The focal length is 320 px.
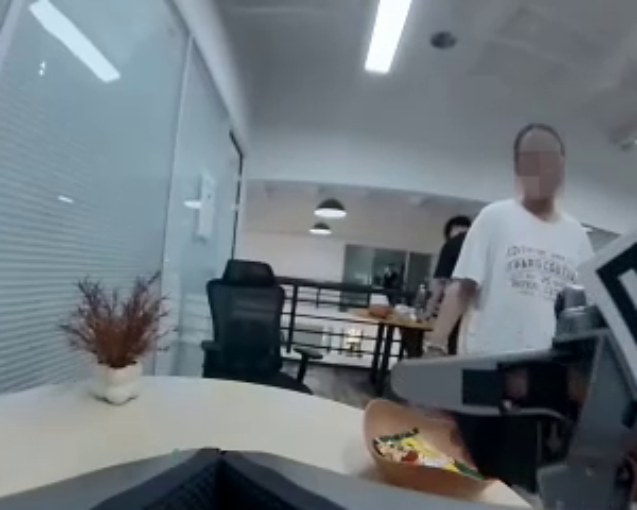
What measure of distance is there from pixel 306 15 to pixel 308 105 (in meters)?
1.05

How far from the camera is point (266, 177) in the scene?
3.61 m

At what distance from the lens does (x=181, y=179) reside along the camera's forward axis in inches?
64.95

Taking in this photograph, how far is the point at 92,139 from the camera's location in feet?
2.70

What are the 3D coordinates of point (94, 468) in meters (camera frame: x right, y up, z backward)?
(-0.293, -0.300, -0.310)

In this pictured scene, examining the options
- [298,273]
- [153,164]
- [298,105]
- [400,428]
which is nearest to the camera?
[400,428]

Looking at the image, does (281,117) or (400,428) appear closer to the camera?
(400,428)

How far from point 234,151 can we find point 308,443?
3.00 m

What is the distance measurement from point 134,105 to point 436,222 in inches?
159.32

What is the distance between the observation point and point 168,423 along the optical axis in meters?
0.49

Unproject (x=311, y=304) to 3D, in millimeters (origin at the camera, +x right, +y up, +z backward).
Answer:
(-79, -613, -3997)

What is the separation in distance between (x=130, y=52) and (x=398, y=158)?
312.2 cm

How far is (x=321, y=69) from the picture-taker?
3.42 meters

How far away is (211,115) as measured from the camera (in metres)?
2.12

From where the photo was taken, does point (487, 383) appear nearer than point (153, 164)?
Yes

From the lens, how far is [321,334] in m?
3.95

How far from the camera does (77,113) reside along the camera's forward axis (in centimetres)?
73.2

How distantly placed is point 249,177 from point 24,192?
3113 mm

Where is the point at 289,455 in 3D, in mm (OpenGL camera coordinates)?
(-31, -329, -473)

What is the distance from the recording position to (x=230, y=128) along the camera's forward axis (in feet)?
9.01

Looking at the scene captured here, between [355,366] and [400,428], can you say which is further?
[355,366]

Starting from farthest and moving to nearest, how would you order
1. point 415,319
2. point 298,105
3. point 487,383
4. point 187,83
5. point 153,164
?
point 298,105 > point 415,319 > point 187,83 > point 153,164 > point 487,383

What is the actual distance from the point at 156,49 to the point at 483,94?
12.221ft
